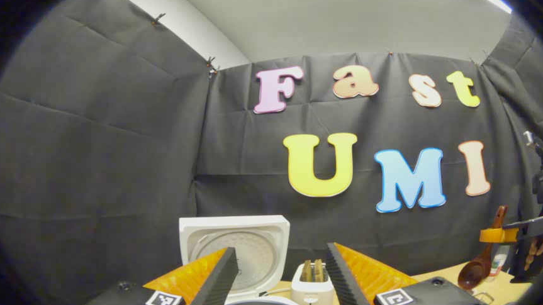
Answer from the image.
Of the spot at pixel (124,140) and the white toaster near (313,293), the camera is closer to the white toaster near (313,293).
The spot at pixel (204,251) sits fifteen inches from the camera.
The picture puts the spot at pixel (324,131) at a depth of thirty-seven inches.
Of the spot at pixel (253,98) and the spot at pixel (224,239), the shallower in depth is the spot at pixel (224,239).
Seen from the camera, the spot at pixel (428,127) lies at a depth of twenty-nine inches.
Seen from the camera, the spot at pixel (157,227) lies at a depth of thirty-one inches.
